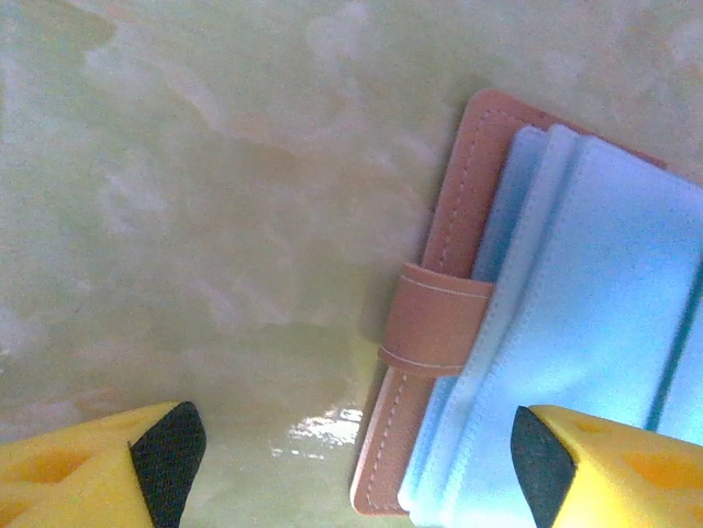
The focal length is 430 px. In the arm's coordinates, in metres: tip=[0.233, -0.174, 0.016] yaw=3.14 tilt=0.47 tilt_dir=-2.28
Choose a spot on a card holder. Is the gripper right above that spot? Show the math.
Card holder: pixel (438, 330)
Going straight down, the gripper lands at: (347, 386)
Gap right in the picture ≈ 0.016 m
Gap up in the picture ≈ 0.016 m
Picture right, in the arm's axes = (cos(yaw), sin(yaw)) = (cos(3.14), sin(3.14)) = (-1.000, 0.002)
Picture up, in the arm's axes = (-sin(yaw), cos(yaw)) = (-0.002, -1.000)
Move = gap right * picture right + gap up * picture up = 0.016 * (-1.000, 0.002) + 0.016 * (-0.002, -1.000) = (-0.016, -0.016) m
Target = tip + move = (0.233, -0.174) + (-0.016, -0.016) = (0.217, -0.190) m
Distance to move = sqrt((-0.016)^2 + (-0.016)^2) = 0.023 m
Lined up (within 0.02 m)? 0.023 >= 0.02, so no
